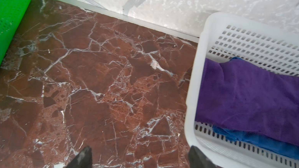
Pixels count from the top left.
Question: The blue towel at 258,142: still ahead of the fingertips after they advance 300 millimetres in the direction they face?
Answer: no

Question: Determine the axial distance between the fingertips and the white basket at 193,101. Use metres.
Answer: 0.107

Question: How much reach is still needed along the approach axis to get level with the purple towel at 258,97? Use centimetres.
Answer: 16.5

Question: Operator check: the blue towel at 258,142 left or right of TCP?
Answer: right

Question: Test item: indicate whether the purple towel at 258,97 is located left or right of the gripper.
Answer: right

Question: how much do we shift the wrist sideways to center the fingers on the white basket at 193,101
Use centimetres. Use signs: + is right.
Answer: 8.9

